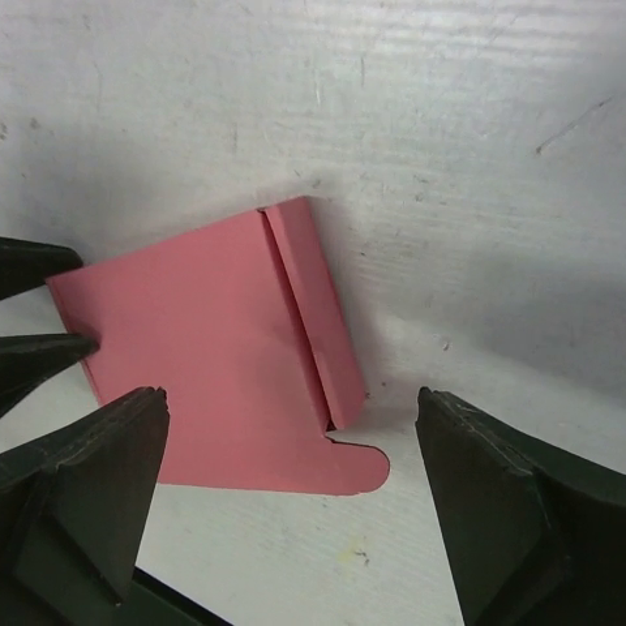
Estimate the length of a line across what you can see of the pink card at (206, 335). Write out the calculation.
Real size: about 10.5 cm
Opposite edges: (176, 238), (254, 488)
Apparent size = sqrt((254 - 176)^2 + (488 - 238)^2) = 262 px
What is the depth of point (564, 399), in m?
0.164
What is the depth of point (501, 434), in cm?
9.9
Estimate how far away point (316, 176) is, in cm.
17.7
